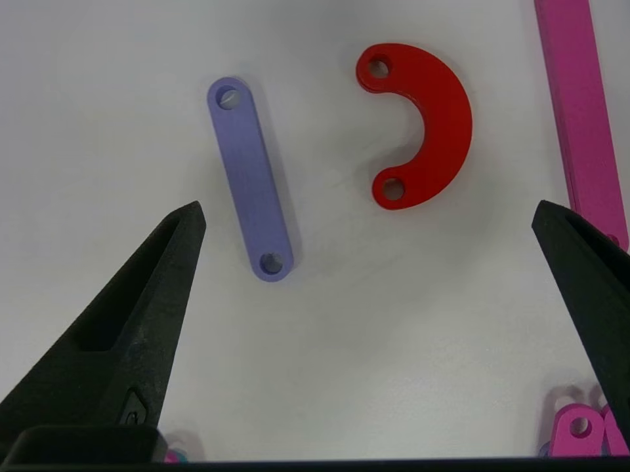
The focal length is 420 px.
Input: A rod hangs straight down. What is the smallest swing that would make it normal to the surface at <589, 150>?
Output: 1 degree
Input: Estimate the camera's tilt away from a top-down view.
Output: 6 degrees
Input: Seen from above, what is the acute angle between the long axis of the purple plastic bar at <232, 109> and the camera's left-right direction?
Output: 75 degrees
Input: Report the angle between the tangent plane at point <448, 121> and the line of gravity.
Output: 89 degrees
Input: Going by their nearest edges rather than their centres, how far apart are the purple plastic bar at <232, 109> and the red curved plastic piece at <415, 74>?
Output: 3.9 centimetres
